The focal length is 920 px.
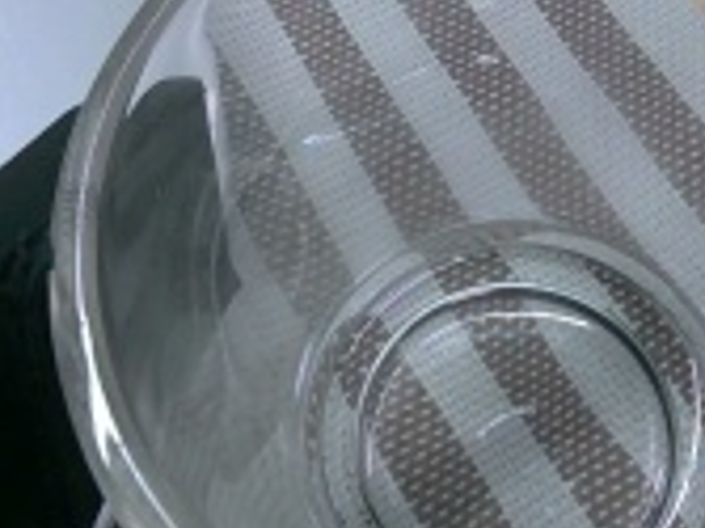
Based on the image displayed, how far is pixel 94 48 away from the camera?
0.166m

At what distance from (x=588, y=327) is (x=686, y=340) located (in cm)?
1.5

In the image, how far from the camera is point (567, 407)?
13.7 cm

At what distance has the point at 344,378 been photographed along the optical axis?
0.139 metres

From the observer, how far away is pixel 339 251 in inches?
5.28

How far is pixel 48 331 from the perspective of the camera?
0.077 metres

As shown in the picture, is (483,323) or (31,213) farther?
(483,323)

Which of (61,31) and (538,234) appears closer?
(538,234)

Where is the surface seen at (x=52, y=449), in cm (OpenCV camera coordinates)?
(-2.3, 1.4, 7.9)

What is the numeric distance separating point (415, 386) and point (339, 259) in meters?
0.023

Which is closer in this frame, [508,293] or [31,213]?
[31,213]

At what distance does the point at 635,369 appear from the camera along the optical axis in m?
0.137

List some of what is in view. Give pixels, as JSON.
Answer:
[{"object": "clear drinking glass", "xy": [588, 251]}]

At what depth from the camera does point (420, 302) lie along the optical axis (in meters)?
0.144

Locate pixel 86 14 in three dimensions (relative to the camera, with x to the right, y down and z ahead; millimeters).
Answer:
(-47, -45, 168)

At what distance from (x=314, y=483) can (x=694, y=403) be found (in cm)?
5.5

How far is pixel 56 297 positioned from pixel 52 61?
4.19 inches

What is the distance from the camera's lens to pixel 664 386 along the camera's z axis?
13.5 centimetres
